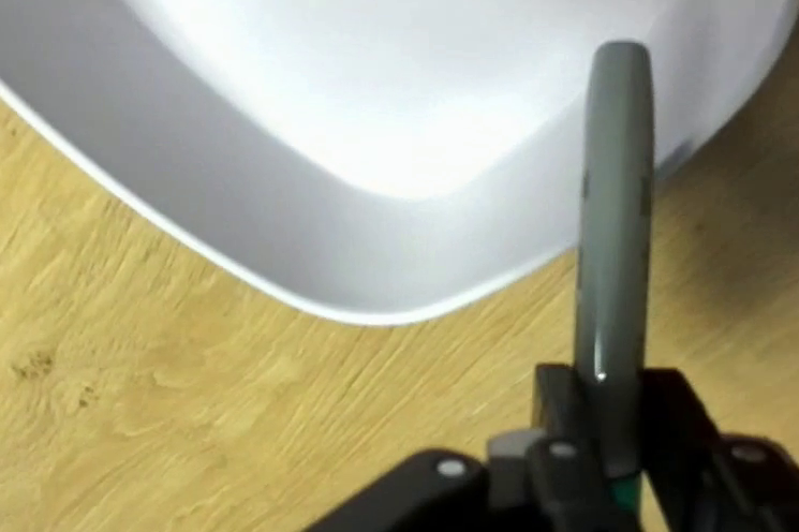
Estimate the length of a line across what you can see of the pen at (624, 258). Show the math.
Actual size: about 1.4 cm
Opposite edges: (578, 257), (649, 260)
Size in pixels = sqrt((649 - 578)^2 + (260 - 257)^2) = 71 px
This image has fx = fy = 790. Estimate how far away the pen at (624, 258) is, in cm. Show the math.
Depth = focal length * actual size / size in pixels = 790 * 1.4 / 71 = 15.6 cm
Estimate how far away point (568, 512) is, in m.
0.103
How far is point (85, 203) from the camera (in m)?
0.293
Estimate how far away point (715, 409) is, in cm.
33.2
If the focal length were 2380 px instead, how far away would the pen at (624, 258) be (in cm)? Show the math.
Depth = focal length * actual size / size in pixels = 2380 * 1.4 / 71 = 46.9 cm
